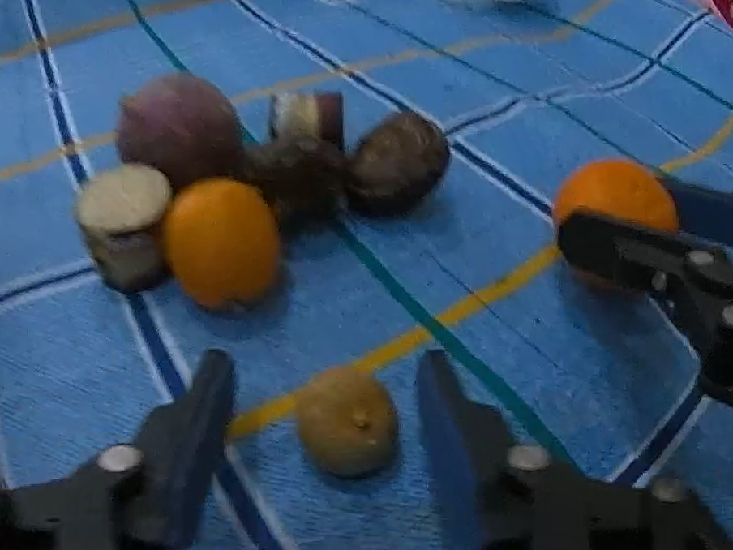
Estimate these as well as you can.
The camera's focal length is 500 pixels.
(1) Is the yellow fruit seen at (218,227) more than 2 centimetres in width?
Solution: Yep.
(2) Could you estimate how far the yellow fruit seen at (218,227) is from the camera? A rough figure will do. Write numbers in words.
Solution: Fourteen centimetres.
